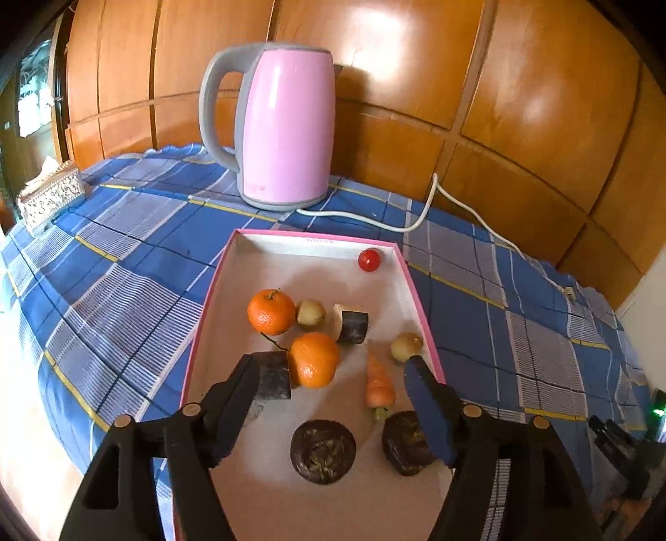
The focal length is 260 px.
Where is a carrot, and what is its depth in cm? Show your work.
Pixel: (380, 393)
Edge pixels: (366, 383), (392, 384)
Size in the image = √((392 − 366)² + (384 − 383)²) = 26 px
Real size ≈ 1.9 cm
Depth = focal length × real size / size in the image = 260 × 1.9 / 26 = 19.0 cm
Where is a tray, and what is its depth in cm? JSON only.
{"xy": [264, 498], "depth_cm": 12.4}
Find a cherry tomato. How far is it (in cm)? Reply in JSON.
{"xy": [369, 260], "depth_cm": 28.0}
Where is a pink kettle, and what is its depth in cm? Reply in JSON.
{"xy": [285, 110], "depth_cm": 25.4}
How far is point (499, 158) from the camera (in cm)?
36.2
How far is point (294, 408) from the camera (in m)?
0.175
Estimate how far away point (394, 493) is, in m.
0.137
